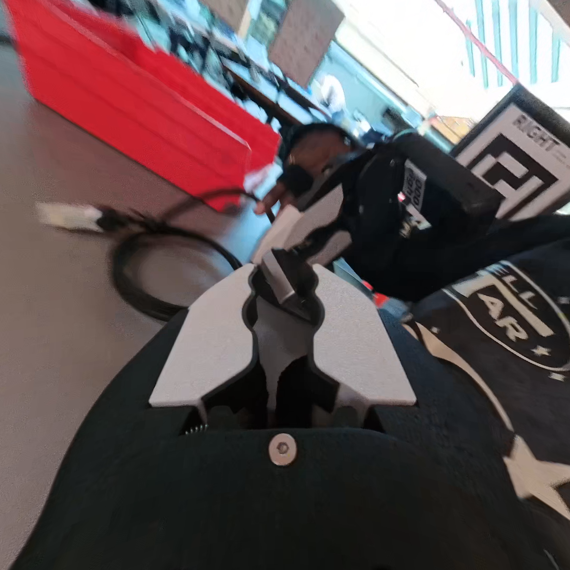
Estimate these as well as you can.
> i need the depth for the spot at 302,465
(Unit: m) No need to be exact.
0.05 meters
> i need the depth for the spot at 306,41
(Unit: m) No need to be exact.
1.14 meters
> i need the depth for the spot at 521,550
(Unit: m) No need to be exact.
0.04 meters
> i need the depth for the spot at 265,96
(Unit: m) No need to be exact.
1.47 meters
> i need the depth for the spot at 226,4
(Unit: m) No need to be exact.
1.06 meters
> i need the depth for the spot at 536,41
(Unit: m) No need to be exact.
3.61 meters
